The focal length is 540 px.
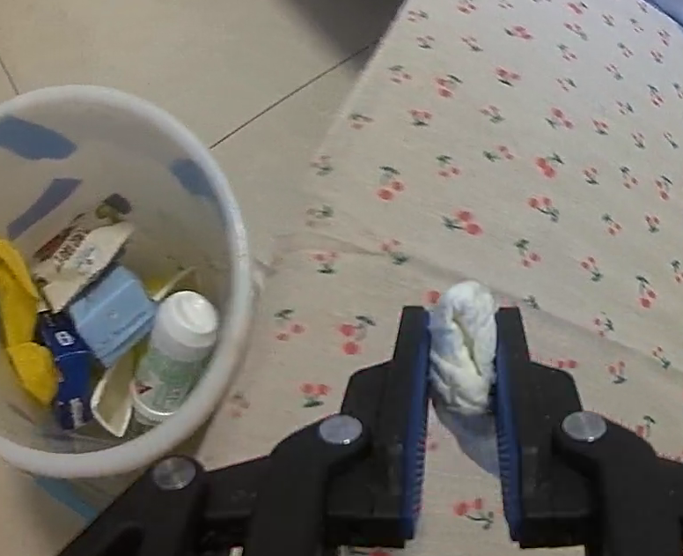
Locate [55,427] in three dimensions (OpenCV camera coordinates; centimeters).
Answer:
(-18.0, 9.7, 29.5)

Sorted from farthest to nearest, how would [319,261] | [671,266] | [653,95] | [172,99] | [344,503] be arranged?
[172,99] > [653,95] > [671,266] > [319,261] > [344,503]

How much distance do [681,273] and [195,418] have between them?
268 mm

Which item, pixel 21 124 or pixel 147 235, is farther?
pixel 147 235

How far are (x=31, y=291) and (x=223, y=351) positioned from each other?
115mm

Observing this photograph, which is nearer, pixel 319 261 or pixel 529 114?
pixel 319 261

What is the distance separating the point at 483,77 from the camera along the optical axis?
11.82 inches

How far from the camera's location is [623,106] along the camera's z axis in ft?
1.005

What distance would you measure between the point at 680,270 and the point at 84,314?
34.4cm

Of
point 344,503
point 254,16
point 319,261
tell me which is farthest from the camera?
point 254,16

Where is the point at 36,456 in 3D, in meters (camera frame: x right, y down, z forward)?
(-0.134, 0.080, 0.198)

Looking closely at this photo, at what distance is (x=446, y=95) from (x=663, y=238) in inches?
6.05

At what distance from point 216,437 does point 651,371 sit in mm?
210

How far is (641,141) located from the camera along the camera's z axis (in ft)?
0.979

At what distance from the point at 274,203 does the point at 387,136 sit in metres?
0.337

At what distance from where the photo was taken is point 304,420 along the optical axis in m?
0.219

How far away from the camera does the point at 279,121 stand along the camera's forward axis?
24.84 inches

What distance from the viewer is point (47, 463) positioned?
0.650 ft

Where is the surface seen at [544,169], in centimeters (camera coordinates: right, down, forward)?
(10.9, -5.8, 27.5)

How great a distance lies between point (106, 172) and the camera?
1.012 ft

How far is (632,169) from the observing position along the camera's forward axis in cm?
28.8

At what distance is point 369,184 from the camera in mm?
262

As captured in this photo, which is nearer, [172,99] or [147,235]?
[147,235]
